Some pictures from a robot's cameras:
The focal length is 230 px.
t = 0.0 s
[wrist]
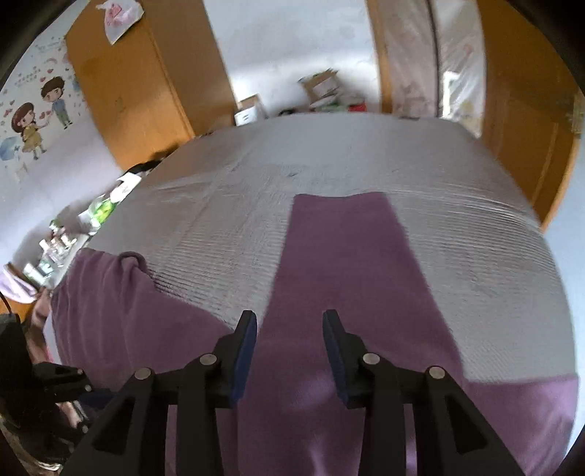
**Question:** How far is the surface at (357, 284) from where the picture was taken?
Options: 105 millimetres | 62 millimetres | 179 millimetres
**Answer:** 179 millimetres

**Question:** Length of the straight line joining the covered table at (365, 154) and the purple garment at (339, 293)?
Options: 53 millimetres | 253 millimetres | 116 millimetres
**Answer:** 253 millimetres

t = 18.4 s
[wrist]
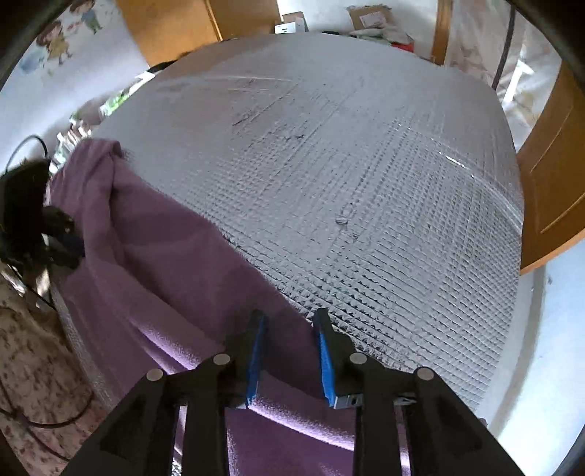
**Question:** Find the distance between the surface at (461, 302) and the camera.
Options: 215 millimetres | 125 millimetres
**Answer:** 125 millimetres

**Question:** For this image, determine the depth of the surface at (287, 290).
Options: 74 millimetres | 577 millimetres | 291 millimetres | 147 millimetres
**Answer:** 147 millimetres

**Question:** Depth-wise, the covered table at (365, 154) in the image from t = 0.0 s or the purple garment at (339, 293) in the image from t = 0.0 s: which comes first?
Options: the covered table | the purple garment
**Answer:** the purple garment

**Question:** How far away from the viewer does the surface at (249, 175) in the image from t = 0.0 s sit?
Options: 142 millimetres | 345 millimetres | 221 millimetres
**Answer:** 345 millimetres

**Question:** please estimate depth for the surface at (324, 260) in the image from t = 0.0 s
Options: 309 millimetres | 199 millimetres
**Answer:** 199 millimetres

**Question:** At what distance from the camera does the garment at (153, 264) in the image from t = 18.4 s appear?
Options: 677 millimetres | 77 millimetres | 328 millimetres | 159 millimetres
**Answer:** 159 millimetres

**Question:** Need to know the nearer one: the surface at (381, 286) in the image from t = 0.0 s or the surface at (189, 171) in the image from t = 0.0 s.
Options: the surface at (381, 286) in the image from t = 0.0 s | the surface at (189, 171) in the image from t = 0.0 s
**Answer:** the surface at (381, 286) in the image from t = 0.0 s

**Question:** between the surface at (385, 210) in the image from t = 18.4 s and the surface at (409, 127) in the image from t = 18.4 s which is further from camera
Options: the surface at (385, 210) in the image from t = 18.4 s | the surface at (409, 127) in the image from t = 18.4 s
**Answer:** the surface at (409, 127) in the image from t = 18.4 s

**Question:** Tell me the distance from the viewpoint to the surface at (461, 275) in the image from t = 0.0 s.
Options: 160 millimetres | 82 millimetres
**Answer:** 160 millimetres

